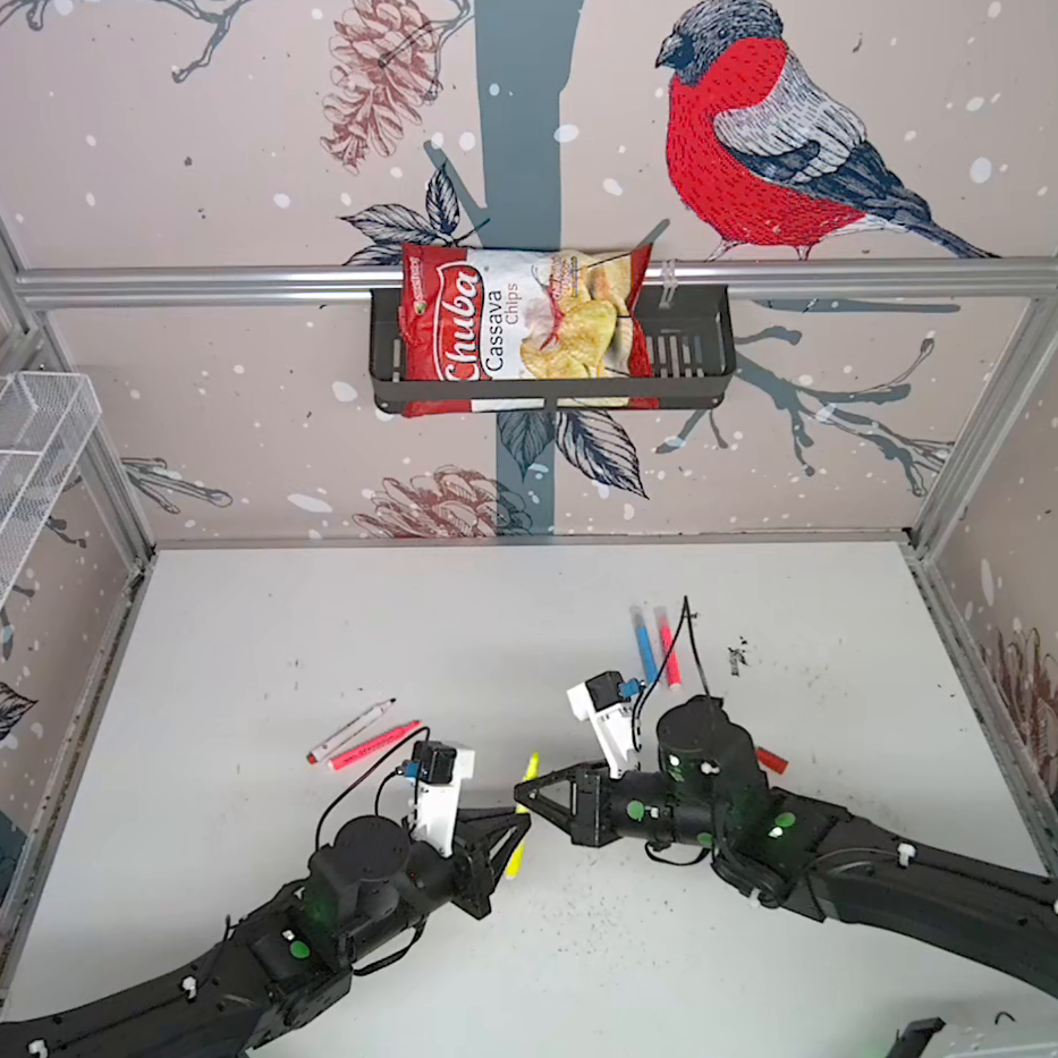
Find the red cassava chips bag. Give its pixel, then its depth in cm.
(473, 311), 89.1 cm
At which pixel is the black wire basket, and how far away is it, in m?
(692, 332), 0.961 m
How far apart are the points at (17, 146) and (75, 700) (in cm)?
65.8
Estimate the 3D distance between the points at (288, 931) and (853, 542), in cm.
100.9
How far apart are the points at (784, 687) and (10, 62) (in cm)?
109.1
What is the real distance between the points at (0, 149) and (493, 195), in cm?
51.4
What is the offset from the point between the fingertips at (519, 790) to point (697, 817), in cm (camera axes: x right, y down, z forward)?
13.5, -0.9, -13.4
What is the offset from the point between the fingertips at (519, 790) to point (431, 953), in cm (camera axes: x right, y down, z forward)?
-8.9, 18.7, 8.1
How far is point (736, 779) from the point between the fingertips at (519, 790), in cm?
23.0
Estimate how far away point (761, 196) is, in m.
0.911
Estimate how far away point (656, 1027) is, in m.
0.817
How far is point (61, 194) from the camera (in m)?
0.897
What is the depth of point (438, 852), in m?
0.700
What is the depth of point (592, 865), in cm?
91.1
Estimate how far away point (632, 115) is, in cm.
85.6
